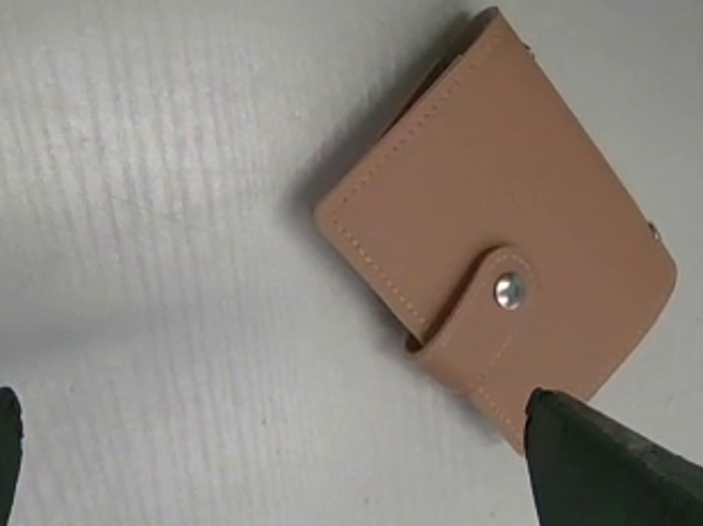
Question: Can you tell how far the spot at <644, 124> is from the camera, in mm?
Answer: ~284 mm

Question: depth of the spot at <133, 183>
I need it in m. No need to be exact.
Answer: ~0.21 m

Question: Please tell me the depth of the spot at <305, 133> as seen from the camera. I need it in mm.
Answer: ~228 mm

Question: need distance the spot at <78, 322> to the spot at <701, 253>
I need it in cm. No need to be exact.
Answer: ~20 cm

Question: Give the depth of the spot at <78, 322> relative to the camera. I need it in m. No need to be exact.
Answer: ~0.20 m

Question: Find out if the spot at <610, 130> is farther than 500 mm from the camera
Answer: no

